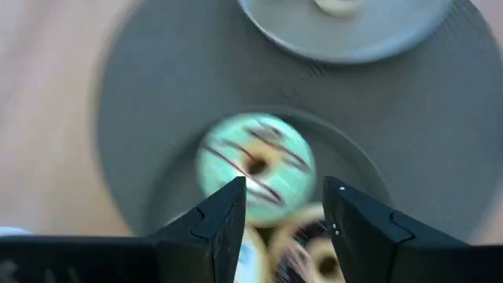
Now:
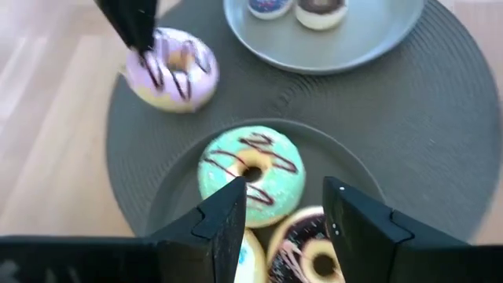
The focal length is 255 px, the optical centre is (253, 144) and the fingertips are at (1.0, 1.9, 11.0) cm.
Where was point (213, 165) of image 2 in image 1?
[216, 156]
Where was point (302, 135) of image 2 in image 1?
[310, 127]
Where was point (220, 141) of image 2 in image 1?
[224, 129]
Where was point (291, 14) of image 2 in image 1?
out of view
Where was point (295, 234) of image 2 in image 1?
[299, 233]
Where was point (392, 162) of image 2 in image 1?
[400, 160]
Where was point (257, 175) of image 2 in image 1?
[263, 170]
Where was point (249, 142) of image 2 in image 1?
[256, 134]
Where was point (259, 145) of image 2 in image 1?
[267, 138]
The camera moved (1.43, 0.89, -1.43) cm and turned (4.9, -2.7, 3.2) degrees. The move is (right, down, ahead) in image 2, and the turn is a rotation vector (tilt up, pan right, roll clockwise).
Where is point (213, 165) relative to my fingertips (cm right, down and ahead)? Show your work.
Match in image 1: (216, 156)
Lens distortion: small
Without the rotation = (216, 156) rotated by (-4.9, 2.7, -3.2) degrees = (229, 180)
Disparity in x = 229 - 213 = 16 px
Pixels from centre = 229 - 253 = -24 px
Depth = (focal length · move right - pixels from centre · move ahead) / disparity = (255 · 1.43 - (-24) · (-1.43)) / 16 = (364.65 - 34.32) / 16 = 330.33 / 16 = 20.6 cm
Right of the camera = (x - centre x) · depth / focal length = (213 - 253) · 20.6 / 255 = -3.2 cm
Down from the camera = (y - centre y) · depth / focal length = (165 - 144) · 20.6 / 255 = 1.7 cm
From the fingertips = (right, down, depth) - fingertips = (-3.2, 1.7, 20.6) - (1.0, 1.9, 11.0) = (-4.2, -0.2, 9.6) cm
If I closed now, would that point be between the fingertips? no
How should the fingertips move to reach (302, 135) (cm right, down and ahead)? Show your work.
Match in image 1: (310, 127)
Lens distortion: small
Without the rotation = (310, 127) rotated by (-4.9, 2.7, -3.2) degrees = (322, 145)
Disparity in x = 322 - 302 = 20 px
Pixels from centre = 322 - 253 = 69 px
Depth = (focal length · move right - pixels from centre · move ahead) / disparity = (255 · 1.43 - 69 · (-1.43)) / 20 = (364.65 - (-98.67)) / 20 = 463.32 / 20 = 23.2 cm
Right of the camera = (x - centre x) · depth / focal length = (302 - 253) · 23.2 / 255 = 4.5 cm
Down from the camera = (y - centre y) · depth / focal length = (135 - 144) · 23.2 / 255 = -0.8 cm
From the fingertips = (right, down, depth) - fingertips = (4.5, -0.8, 23.2) - (1.0, 1.9, 11.0) = (3.5, -2.7, 12.2) cm
If I closed now, would that point be between the fingertips? no
